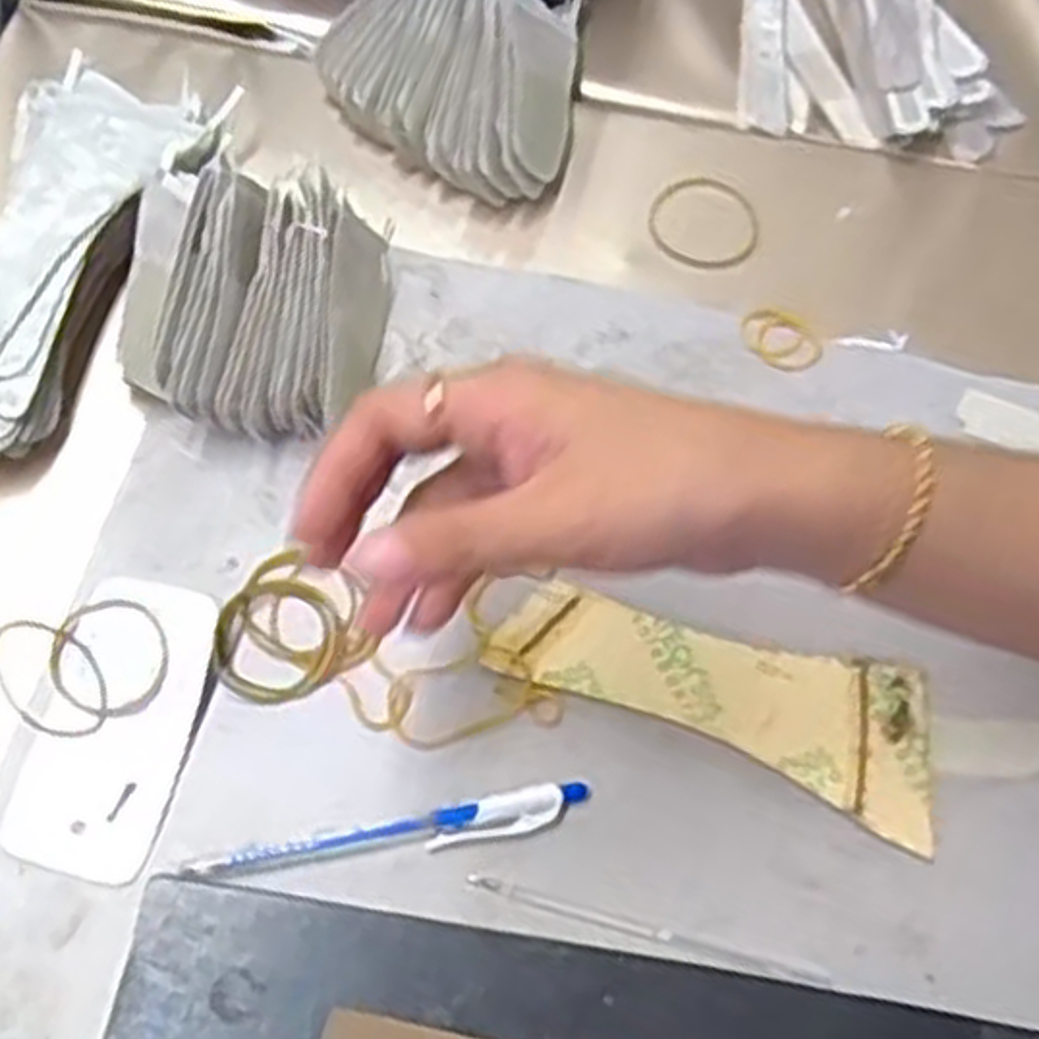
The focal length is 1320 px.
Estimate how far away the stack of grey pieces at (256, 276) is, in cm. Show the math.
Edges: (219, 145), (219, 428)
True size across the line of sight ≈ 10.9 cm
Size in pixels = 428 - 145 = 283 px
Distance from the camera = focal length · true size / size in pixels = 1320 · 10.9 / 283 = 50.8 cm
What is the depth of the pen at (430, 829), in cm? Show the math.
Edges: (179, 876), (590, 793)
True size across the line of sight ≈ 14.1 cm
Size in pixels = √((590 - 179)² + (876 - 793)²) = 419 px
Distance from the camera = focal length · true size / size in pixels = 1320 · 14.1 / 419 = 44.4 cm
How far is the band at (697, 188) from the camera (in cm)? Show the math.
Edges: (645, 222), (760, 222)
True size across the line of sight ≈ 4.8 cm
Size in pixels = 760 - 645 = 115 px
Distance from the camera = focal length · true size / size in pixels = 1320 · 4.8 / 115 = 55.1 cm
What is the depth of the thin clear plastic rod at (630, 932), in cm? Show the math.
Edges: (466, 881), (829, 982)
True size across the line of sight ≈ 12.4 cm
Size in pixels = √((829 - 466)² + (982 - 881)²) = 377 px
Distance from the camera = focal length · true size / size in pixels = 1320 · 12.4 / 377 = 43.4 cm
